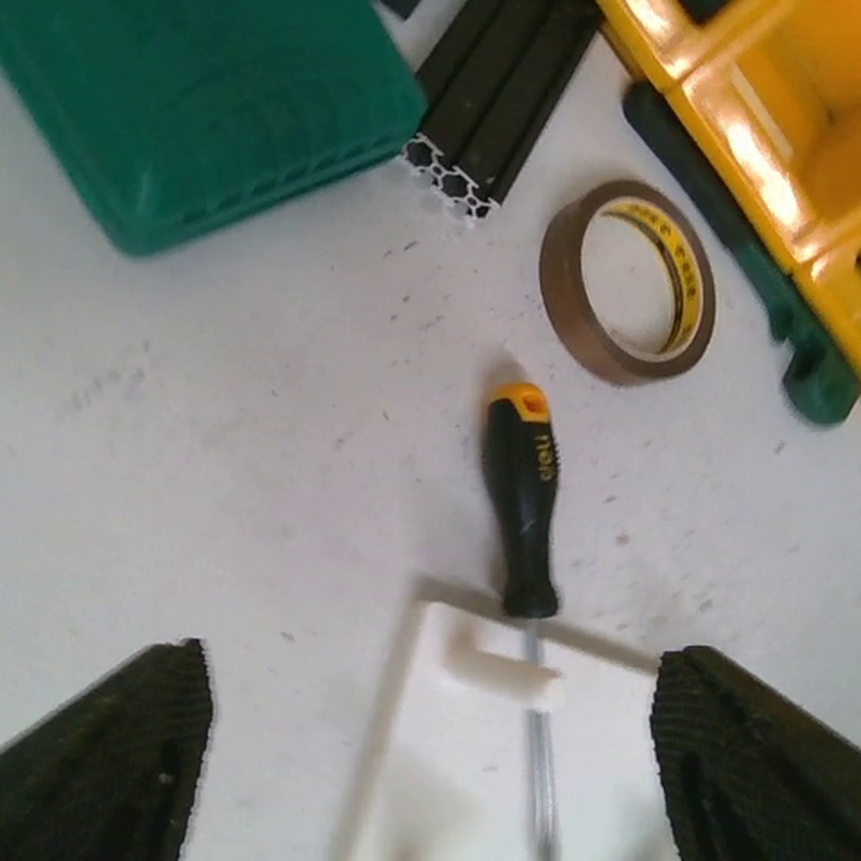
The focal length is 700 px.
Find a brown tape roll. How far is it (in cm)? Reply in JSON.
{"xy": [596, 348], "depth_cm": 32.0}
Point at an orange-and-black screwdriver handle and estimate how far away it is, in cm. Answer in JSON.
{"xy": [521, 456], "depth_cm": 27.9}
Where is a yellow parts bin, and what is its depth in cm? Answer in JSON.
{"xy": [827, 108], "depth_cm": 45.7}
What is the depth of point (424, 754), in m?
0.258
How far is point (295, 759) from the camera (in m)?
0.247
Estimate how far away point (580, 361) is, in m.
0.332
